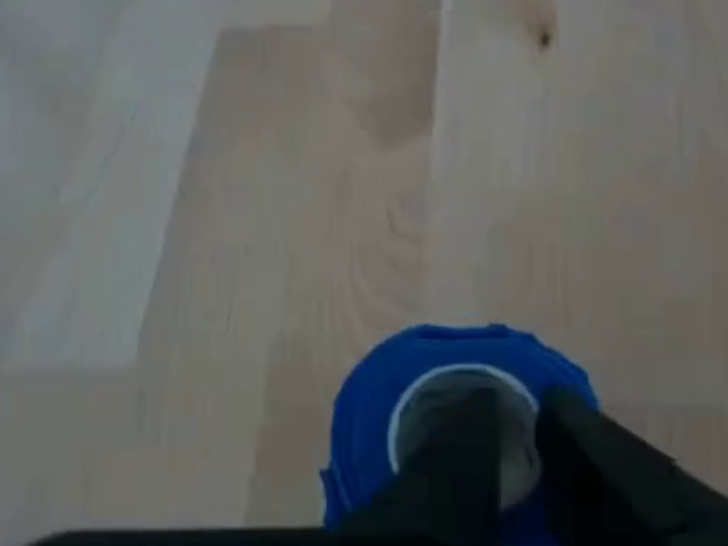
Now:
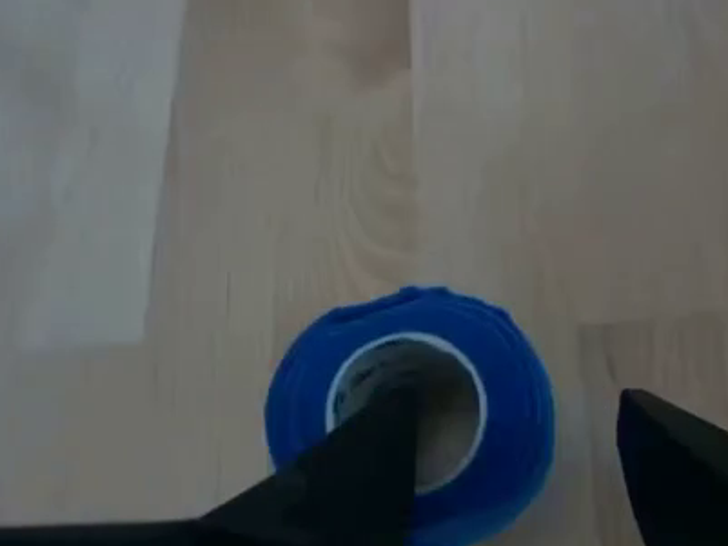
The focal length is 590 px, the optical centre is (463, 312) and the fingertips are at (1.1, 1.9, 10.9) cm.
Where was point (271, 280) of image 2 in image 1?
[271, 324]
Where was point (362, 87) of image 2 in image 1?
[380, 148]
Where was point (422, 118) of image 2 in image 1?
[437, 185]
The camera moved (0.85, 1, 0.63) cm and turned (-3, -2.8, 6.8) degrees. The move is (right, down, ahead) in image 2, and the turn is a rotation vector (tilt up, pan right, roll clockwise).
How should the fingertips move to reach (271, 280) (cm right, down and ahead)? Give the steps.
In image 1: (271, 324)
Lens distortion: small
Without the rotation = (271, 324) rotated by (3, 2.8, -6.8) degrees = (303, 314)
Parallax in y = 314 − 280 = 34 px
Pixels from centre = 314 − 312 = 2 px
Depth = (focal length × move down − pixels from centre × move ahead) / parallax = (590 × 1 − 2 × 0.63) / 34 = (590 − 1.26) / 34 = 588.74 / 34 = 17.3 cm
Right of the camera = (x − centre x) × depth / focal length = (271 − 463) × 17.3 / 590 = -5.6 cm
Down from the camera = (y − centre y) × depth / focal length = (280 − 312) × 17.3 / 590 = -0.9 cm
Offset = (right, down, depth) − fingertips = (-5.6, -0.9, 17.3) − (1.1, 1.9, 10.9) = (-6.7, -2.8, 6.4) cm
Between the fingers? no
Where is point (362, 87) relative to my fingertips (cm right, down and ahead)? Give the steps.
In image 1: (380, 148)
Lens distortion: small
Without the rotation = (380, 148) rotated by (3, 2.8, -6.8) degrees = (387, 125)
Parallax in y = 125 − 87 = 38 px
Pixels from centre = 125 − 312 = -187 px
Depth = (focal length × move down − pixels from centre × move ahead) / parallax = (590 × 1 − (-187) × 0.63) / 38 = (590 − (-117.81)) / 38 = 707.81 / 38 = 18.6 cm
Right of the camera = (x − centre x) × depth / focal length = (362 − 463) × 18.6 / 590 = -3.2 cm
Down from the camera = (y − centre y) × depth / focal length = (87 − 312) × 18.6 / 590 = -7.1 cm
Offset = (right, down, depth) − fingertips = (-3.2, -7.1, 18.6) − (1.1, 1.9, 10.9) = (-4.3, -9.0, 7.7) cm
Between the fingers? no
